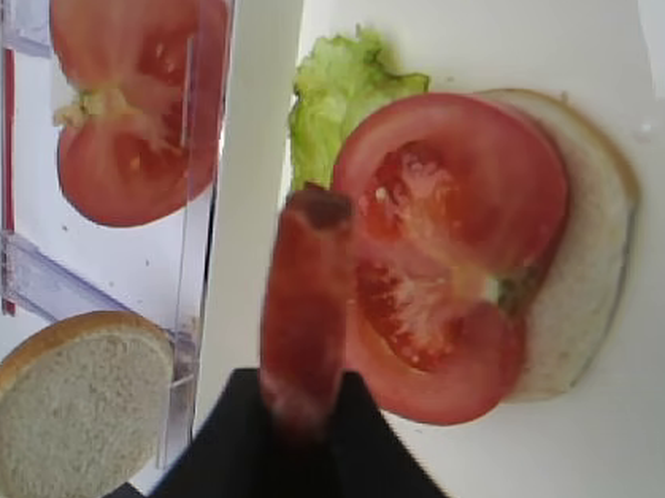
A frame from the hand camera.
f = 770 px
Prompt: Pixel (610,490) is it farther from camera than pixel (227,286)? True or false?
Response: False.

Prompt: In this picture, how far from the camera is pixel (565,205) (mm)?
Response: 193 mm.

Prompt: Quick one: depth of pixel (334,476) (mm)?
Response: 89 mm.

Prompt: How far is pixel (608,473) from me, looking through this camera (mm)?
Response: 225 mm.

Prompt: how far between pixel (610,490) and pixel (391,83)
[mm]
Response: 130 mm.

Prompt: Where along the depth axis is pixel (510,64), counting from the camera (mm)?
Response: 215 mm.

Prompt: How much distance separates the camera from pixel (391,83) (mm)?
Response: 218 mm.

